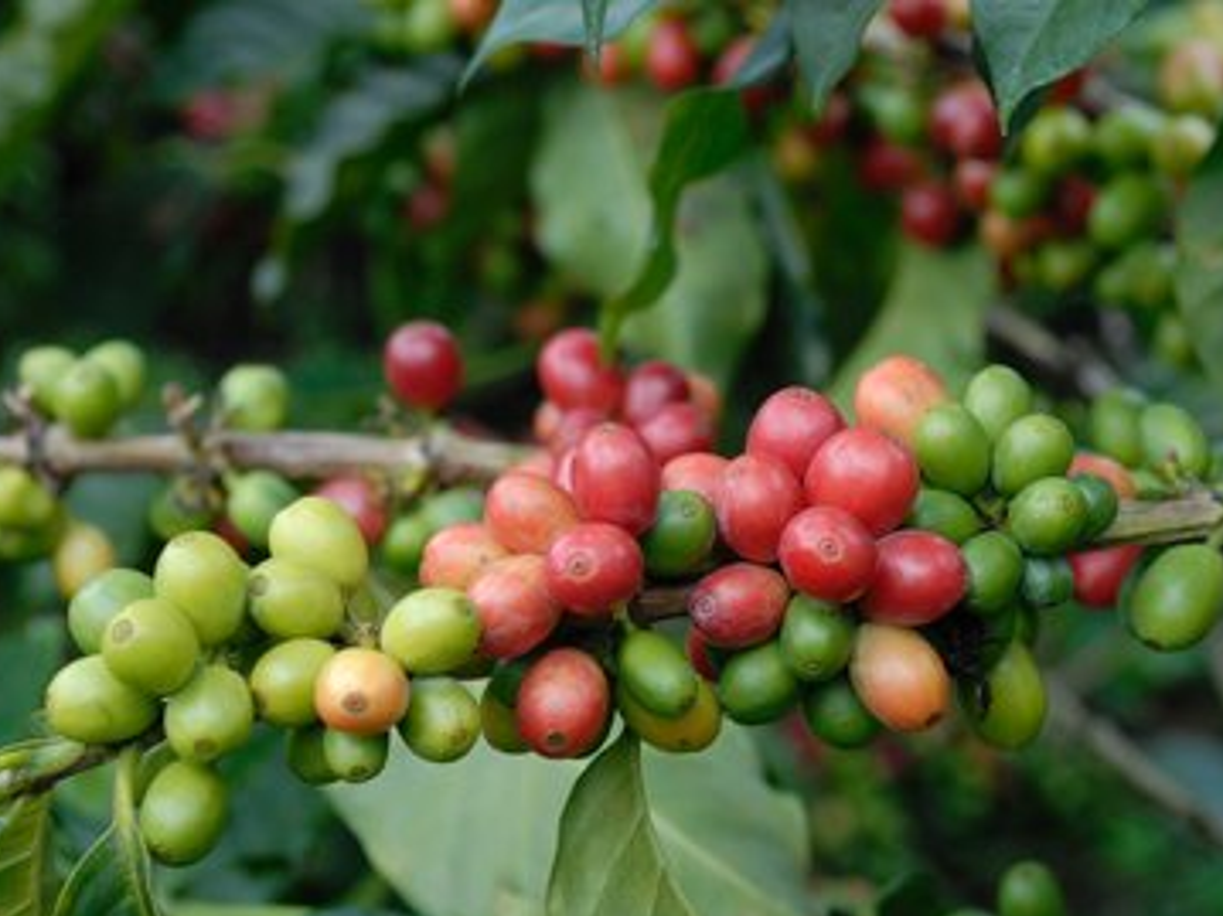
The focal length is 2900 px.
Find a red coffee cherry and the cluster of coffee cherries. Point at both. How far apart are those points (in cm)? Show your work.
Red coffee cherry: at (863, 478), depth ≈ 38.4 cm
Cluster of coffee cherries: at (260, 665), depth ≈ 38.8 cm
Gap in the image plane ≈ 8.4 cm
Depth gap = 38.8 − 38.4 = 0.4 cm
Distance = √(gap in the image plane² + depth gap²) = √(8.4² + 0.4²) = 8.4 cm
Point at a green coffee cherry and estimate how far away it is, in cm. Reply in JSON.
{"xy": [182, 812], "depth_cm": 38.7}
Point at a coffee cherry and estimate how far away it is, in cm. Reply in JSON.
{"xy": [97, 703], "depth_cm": 37.8}
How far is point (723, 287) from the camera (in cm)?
63.9
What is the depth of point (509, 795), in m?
0.51
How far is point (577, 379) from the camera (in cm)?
50.1
